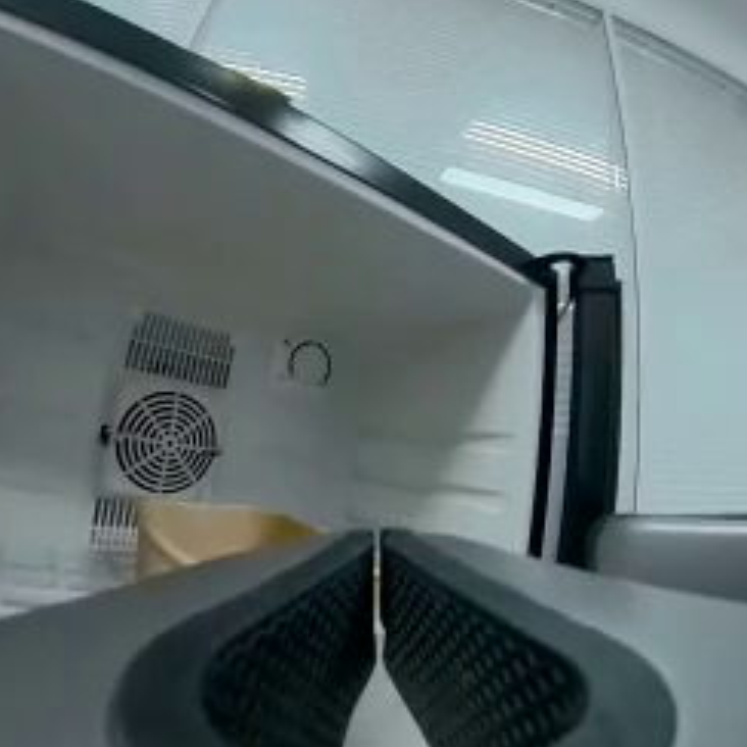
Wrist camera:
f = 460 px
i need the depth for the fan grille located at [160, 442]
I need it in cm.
33.5 cm
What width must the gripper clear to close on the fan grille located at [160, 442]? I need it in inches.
3.3 in
